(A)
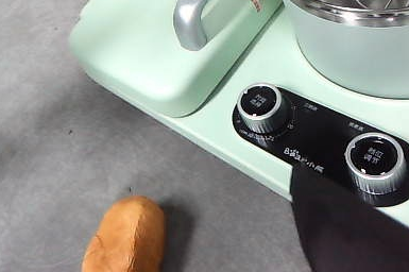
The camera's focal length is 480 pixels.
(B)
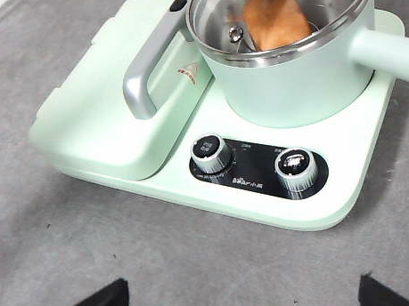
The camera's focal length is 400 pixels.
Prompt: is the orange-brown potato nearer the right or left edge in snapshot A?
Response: left

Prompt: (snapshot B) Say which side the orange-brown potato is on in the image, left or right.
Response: right

